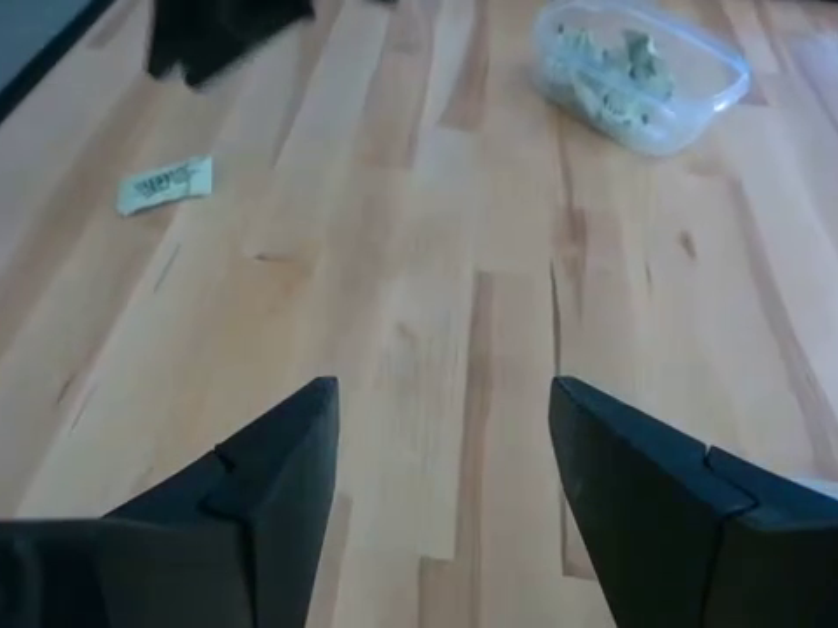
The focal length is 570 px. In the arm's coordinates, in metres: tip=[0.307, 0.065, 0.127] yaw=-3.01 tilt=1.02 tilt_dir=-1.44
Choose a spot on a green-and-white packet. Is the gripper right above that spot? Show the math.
Green-and-white packet: pixel (180, 182)
Going straight down, the gripper lands at: (428, 579)
Error right in the image ≈ -0.143 m
Error up in the image ≈ 0.213 m
Image right, in the arm's axes = (cos(yaw), sin(yaw)) = (cos(-3.01), sin(-3.01)) = (-0.991, -0.131)
Image up, in the arm's axes = (-sin(yaw), cos(yaw)) = (0.131, -0.991)
Move = error right * image right + error up * image up = -0.143 * (-0.991, -0.131) + 0.213 * (0.131, -0.991) = (0.170, -0.192) m
Goal = tip + move = (0.307, 0.065) + (0.170, -0.192) = (0.477, -0.127) m
Length of the move = sqrt(0.170^2 + (-0.192)^2) = 0.256 m
Lined up (within 0.02 m)? 0.256 >= 0.02, so no
